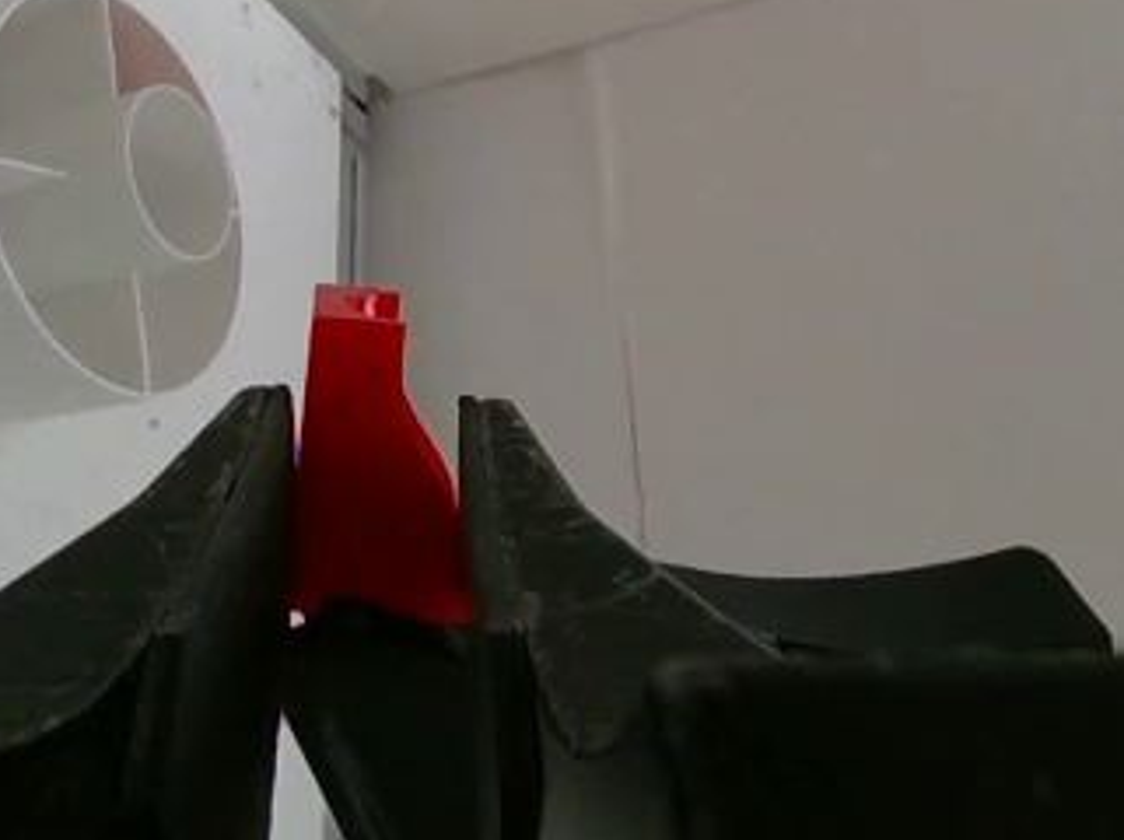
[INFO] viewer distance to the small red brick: 14.5cm
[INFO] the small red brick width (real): 1.5cm
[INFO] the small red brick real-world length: 3.3cm
